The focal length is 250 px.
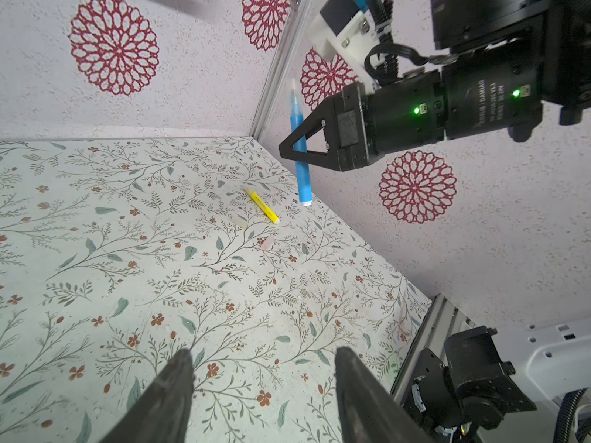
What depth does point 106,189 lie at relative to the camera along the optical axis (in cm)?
42.2

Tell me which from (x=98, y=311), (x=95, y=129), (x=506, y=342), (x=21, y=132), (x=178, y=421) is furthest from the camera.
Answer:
(x=95, y=129)

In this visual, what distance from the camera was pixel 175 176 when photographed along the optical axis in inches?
21.10

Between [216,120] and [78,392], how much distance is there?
709 millimetres

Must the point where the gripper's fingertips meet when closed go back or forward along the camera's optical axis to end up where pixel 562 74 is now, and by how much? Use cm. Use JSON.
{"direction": "forward", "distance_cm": 8.8}

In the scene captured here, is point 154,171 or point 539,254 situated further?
point 539,254

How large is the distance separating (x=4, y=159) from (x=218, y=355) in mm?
477

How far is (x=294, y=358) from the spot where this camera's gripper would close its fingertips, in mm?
314

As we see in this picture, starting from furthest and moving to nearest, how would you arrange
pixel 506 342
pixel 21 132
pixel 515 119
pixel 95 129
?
pixel 95 129, pixel 21 132, pixel 506 342, pixel 515 119

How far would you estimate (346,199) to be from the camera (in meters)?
0.777

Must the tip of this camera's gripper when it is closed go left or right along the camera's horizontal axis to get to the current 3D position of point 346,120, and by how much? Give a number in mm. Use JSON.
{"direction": "right", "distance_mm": 56}

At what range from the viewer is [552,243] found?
0.536 m

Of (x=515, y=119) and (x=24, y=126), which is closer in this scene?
(x=515, y=119)

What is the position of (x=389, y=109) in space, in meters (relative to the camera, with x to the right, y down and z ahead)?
(0.078, -0.089, 0.221)

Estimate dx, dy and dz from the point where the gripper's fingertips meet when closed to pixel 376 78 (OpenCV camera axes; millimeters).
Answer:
(85, -175, 146)

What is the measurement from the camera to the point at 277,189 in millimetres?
692

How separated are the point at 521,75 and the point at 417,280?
59.0 cm

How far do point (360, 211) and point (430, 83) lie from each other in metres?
0.559

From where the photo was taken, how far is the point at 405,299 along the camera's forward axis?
23.61 inches

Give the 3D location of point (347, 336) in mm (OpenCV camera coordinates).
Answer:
(88, 188, 450)

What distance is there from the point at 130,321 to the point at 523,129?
435 millimetres

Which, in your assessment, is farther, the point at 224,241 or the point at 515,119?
the point at 224,241

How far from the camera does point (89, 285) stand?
0.994 ft

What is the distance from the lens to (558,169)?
506 mm

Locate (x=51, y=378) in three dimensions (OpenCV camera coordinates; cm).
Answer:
(-25.2, 15.3, 22.9)

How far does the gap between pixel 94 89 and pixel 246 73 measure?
41.1cm

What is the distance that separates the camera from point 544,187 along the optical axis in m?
0.522
